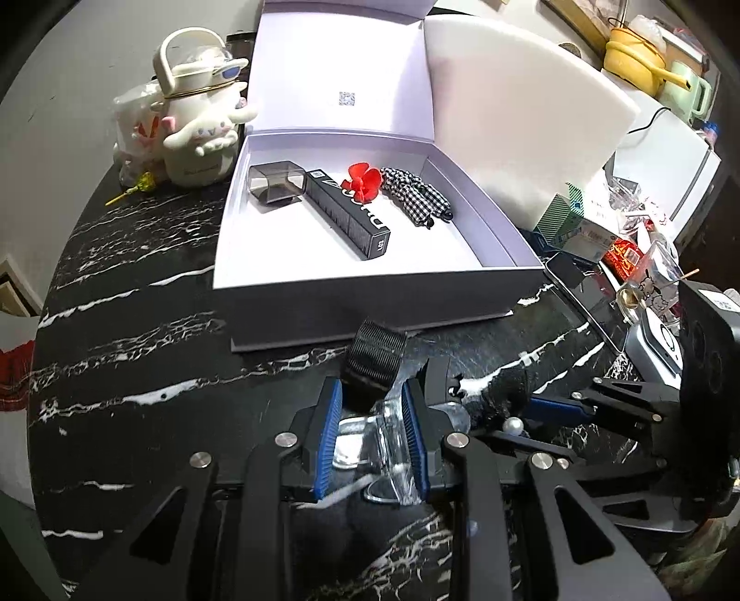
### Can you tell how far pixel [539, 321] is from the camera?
9.2 inches.

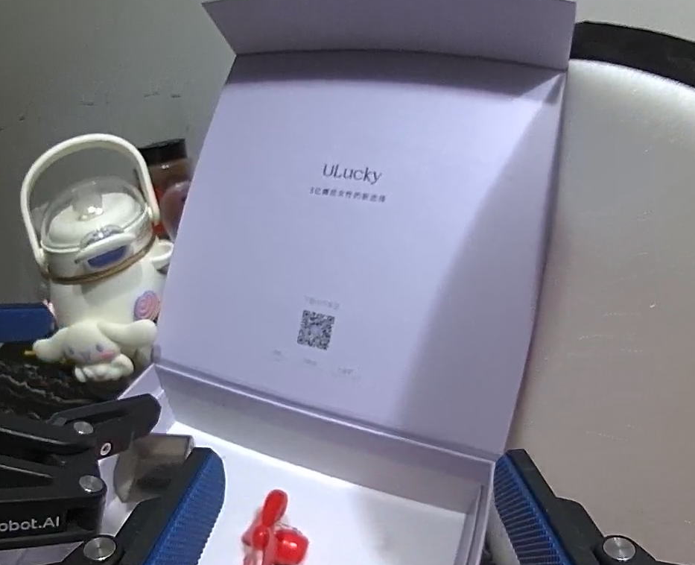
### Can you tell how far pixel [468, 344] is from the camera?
8.8 inches.

